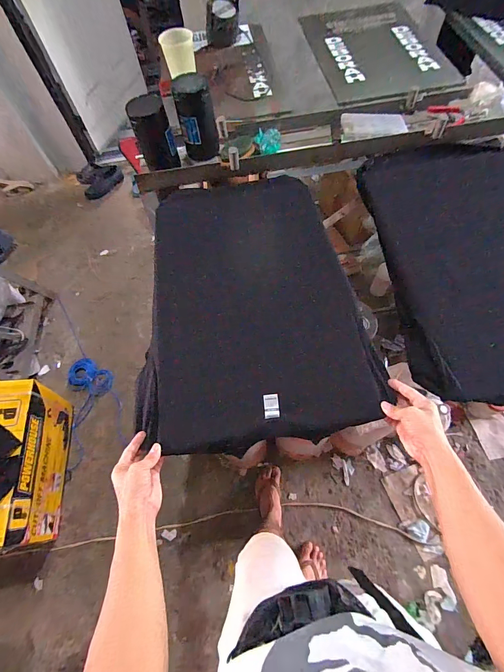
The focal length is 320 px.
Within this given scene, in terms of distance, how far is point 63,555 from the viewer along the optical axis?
1308mm

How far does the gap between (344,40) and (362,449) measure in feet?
5.232

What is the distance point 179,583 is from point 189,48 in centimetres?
180.5

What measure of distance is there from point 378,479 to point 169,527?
879mm

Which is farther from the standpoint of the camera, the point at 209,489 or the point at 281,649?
the point at 209,489

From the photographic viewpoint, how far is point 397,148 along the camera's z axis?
922 millimetres

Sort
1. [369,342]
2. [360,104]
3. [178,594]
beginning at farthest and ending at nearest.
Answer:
[178,594] > [360,104] > [369,342]

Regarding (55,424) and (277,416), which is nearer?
(277,416)

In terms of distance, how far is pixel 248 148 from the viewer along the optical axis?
91.1cm

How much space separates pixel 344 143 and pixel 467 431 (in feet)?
4.165

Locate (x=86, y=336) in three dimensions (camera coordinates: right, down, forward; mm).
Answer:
(-925, 3, 1789)

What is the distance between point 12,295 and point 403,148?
2065 mm

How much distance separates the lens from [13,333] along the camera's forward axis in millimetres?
1716

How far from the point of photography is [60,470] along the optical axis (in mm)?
1392

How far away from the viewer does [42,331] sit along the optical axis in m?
1.812

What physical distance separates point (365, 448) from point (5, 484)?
4.409 feet

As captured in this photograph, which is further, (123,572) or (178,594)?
(178,594)

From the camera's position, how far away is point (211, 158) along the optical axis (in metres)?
0.914

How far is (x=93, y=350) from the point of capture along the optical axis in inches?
68.01

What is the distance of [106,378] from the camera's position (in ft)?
5.441

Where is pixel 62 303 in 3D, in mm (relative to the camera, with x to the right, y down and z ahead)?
(-1126, -195, 1901)

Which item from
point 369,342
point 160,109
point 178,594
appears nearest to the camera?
point 369,342

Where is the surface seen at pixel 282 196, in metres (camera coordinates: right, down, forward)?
(0.079, -0.366, 0.836)
